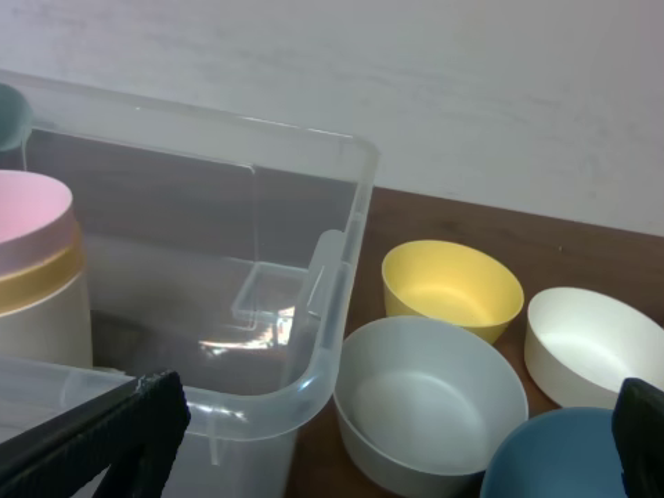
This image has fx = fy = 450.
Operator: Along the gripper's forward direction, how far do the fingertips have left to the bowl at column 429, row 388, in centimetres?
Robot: That'd be 17.5cm.
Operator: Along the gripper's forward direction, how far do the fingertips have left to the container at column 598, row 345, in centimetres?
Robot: That'd be 24.4cm.
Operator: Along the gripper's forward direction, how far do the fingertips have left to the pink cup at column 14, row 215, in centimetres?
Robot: That'd be 13.2cm.
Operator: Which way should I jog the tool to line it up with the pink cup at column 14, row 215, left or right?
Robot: For the pink cup at column 14, row 215, it's left.
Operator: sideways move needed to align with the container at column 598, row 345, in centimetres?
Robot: Around 17.5cm to the right.
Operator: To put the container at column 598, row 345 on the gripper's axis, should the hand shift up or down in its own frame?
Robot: Move down.
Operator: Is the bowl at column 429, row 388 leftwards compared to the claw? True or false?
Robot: false
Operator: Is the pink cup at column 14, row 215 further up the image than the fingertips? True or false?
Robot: True.
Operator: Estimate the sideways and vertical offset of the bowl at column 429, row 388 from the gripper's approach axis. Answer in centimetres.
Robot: Shift 2.5cm to the right and 15.0cm down.
